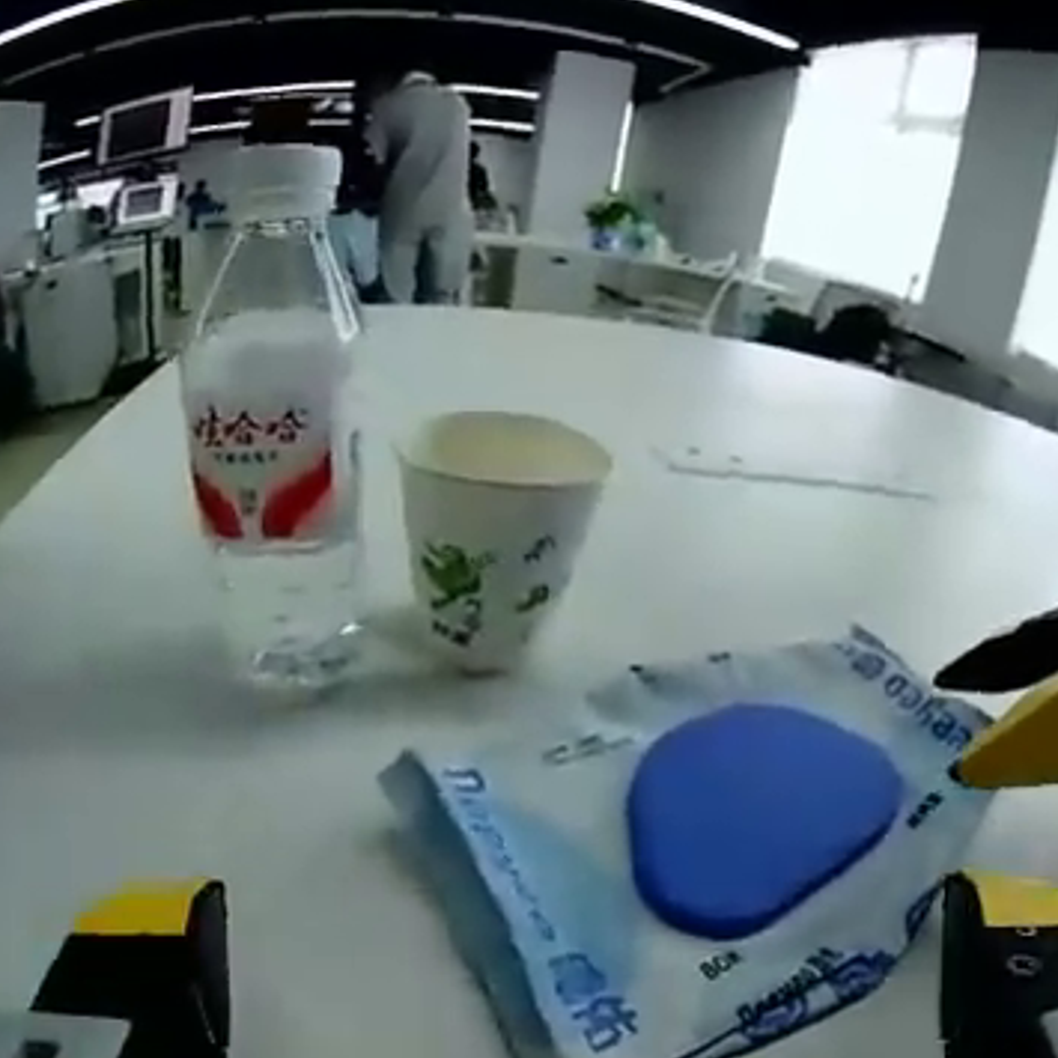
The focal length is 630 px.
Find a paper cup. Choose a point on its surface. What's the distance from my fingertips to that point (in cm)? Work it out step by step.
Where the fingertips would meet: at (553, 865), depth ≈ 12.4 cm
Paper cup: at (493, 490), depth ≈ 18.4 cm
Forward = object depth - fingertip depth = 18.4 - 12.4 = 6.0 cm
Right of the fingertips ≈ -1.9 cm
Down from the fingertips ≈ -8.9 cm
Straight-line distance = sqrt(forward^2 + right^2 + down^2) = sqrt(6.0^2 + (-1.9)^2 + (-8.9)^2) = 10.9 cm
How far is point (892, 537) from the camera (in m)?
0.41
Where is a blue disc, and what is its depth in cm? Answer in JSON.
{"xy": [758, 803], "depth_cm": 18.8}
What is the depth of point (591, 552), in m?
0.32
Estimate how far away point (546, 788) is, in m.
0.18
